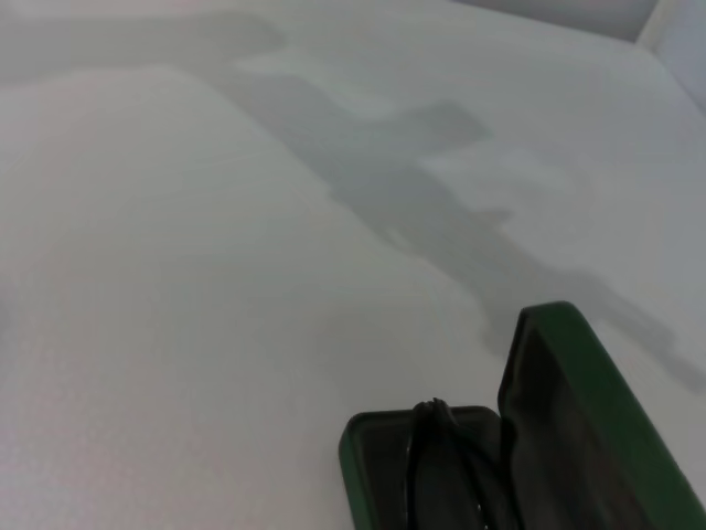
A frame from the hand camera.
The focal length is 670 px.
Quick sanity check: pixel 78,507 more than 52 cm out from the camera? Answer yes or no.
no
what depth is pixel 524,208 at
Answer in a sentence.
It's 39.9 cm away.
what's the real distance pixel 351,232 to pixel 318,61
Tell me briefly.
roughly 16.6 cm
Would pixel 371,223 be more than 20 cm from the camera in this shot? Answer yes or no.
yes
what's the real distance pixel 436,208 to pixel 353,105
Tell me briefly.
Roughly 9.9 cm in a straight line.
What is the distance between pixel 371,223 and pixel 524,208, measured point to point? Tell me briefly.
Best guess: 10.5 cm.
what depth is pixel 318,61 at
Answer in a sentence.
It's 45.3 cm away.
From the camera, how far is pixel 353,105? Answer in a sentence.
It's about 42.7 cm away.
